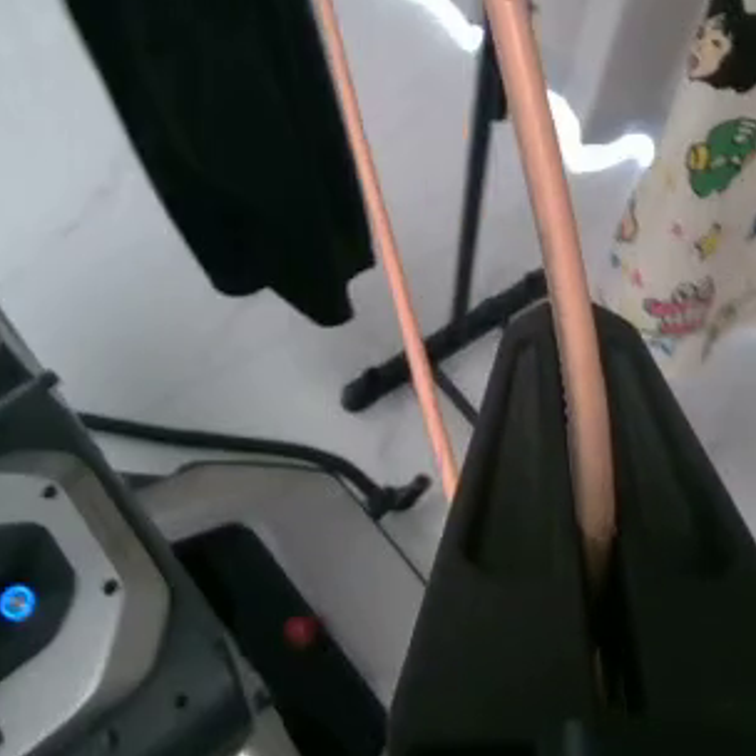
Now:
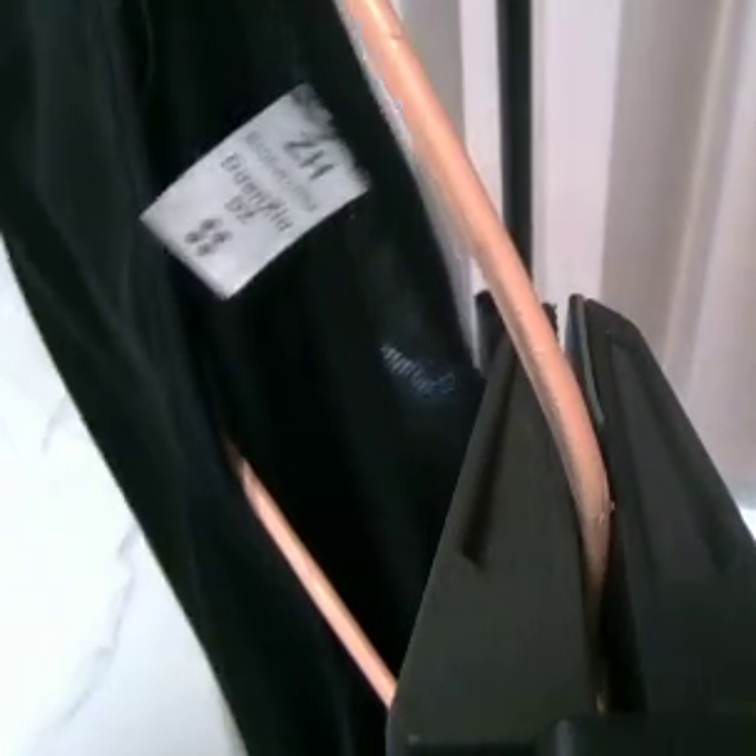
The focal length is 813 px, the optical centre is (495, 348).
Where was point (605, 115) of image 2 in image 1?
out of view
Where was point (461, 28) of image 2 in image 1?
out of view
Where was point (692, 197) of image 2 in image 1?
out of view
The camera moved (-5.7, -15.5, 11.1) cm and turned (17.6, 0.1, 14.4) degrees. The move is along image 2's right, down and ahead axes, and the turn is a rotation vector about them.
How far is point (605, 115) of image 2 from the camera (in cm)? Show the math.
Match in image 1: out of view, so can't triangulate
Depth by eye: about 97.5 cm
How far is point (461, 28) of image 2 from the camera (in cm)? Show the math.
Match in image 1: out of view, so can't triangulate
Depth by eye: about 102.5 cm
